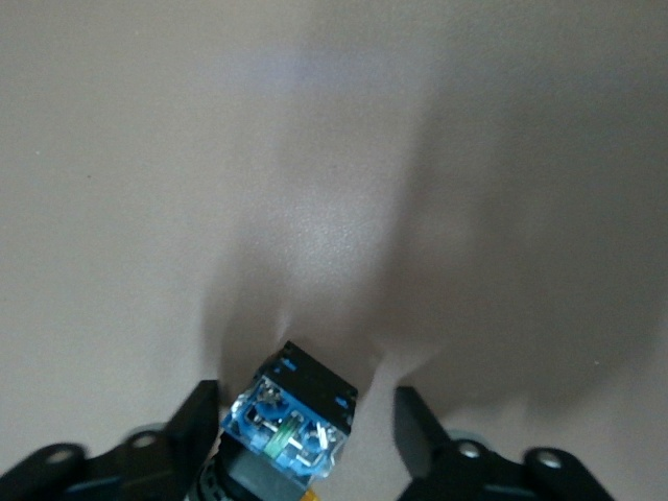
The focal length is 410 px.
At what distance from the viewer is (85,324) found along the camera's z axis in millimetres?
164

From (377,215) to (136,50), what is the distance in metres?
0.103

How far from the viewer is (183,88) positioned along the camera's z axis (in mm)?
141

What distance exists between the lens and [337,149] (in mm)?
136

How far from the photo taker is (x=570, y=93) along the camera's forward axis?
0.396 feet

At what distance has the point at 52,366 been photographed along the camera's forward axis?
17.0 centimetres

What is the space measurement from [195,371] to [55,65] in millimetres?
126

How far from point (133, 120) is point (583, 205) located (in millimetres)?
156

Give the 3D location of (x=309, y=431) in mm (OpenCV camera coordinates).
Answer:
(-8, 55, 123)

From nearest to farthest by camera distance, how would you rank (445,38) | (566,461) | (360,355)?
(566,461) → (445,38) → (360,355)

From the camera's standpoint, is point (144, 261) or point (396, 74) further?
point (144, 261)

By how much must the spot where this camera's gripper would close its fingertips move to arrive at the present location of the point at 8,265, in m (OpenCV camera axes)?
(-0.124, -0.054, 0.001)

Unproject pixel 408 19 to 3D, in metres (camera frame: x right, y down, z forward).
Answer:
(0.022, -0.073, 0.125)

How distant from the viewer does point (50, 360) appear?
17.0 cm

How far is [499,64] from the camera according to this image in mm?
123

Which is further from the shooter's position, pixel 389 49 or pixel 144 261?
pixel 144 261

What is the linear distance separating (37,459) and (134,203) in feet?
0.286

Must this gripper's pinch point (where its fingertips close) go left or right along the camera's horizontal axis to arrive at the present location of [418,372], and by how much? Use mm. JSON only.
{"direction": "right", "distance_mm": 40}

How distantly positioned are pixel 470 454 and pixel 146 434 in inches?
3.53

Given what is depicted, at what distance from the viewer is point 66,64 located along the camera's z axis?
147 millimetres

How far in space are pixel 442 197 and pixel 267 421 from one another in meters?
0.090

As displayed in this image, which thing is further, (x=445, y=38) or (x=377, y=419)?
(x=377, y=419)

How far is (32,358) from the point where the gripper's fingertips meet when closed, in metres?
0.120

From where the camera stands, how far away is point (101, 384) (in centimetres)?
16.7

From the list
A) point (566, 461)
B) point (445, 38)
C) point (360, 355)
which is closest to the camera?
point (566, 461)

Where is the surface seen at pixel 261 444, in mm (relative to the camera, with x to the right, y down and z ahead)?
(-23, 60, 125)
